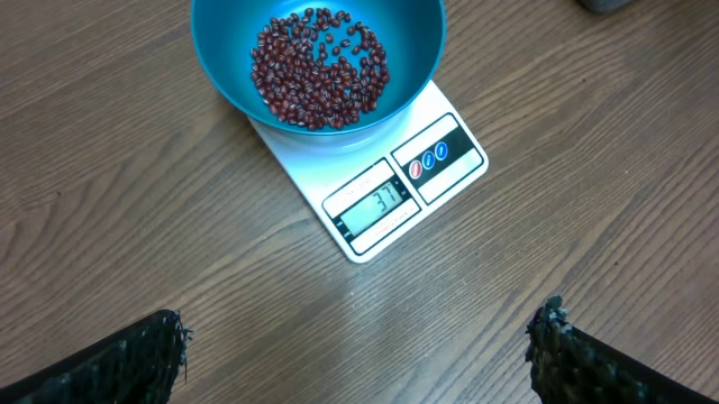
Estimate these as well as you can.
> How far apart are the spot at pixel <116, 310> and the spot at pixel <109, 81> in real space, point to point?
Roughly 7.9 in.
> What is the distance between the camera and the spot at pixel <439, 305>?
Roughly 12.3 in.
> Less than 9 in from the camera: is that where the spot at pixel <364, 174> is? (yes/no)
No.
> What depth would a depth sensor at the camera report for the spot at pixel <345, 77>?
Roughly 11.5 in.
> distance camera the spot at pixel <109, 81>
Roughly 12.8 in.
> I'd like the distance from the camera to the spot at pixel <116, 310>.
Roughly 11.4 in.
> What's the 3D distance the spot at pixel <345, 77> to the spot at pixel <349, 180>?
Roughly 3.2 in.
> How far off is the spot at pixel <349, 180> from whoever took this picture?
Roughly 11.9 in.
